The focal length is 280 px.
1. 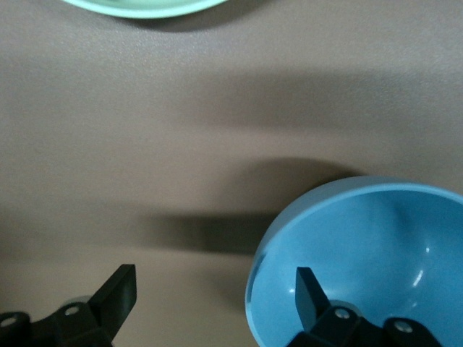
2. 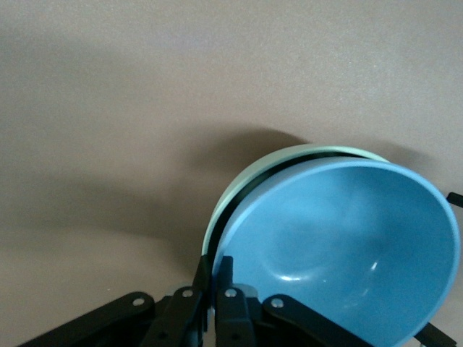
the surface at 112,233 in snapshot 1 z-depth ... 20.1 cm
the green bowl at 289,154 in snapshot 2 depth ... 15.7 cm
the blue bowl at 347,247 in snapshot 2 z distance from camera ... 18.9 cm
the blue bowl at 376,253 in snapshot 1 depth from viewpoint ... 19.1 cm
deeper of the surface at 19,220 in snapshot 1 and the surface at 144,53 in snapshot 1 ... the surface at 19,220 in snapshot 1
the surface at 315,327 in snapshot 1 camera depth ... 9.7 cm
